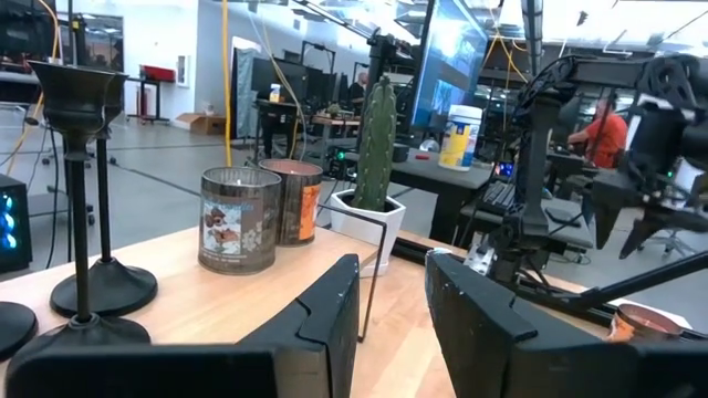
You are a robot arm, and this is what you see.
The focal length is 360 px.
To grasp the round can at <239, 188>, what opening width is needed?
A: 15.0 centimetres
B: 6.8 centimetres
B: 6.8 centimetres
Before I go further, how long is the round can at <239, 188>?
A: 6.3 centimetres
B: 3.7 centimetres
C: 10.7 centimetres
C: 10.7 centimetres
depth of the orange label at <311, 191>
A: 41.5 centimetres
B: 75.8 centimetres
A: 41.5 centimetres
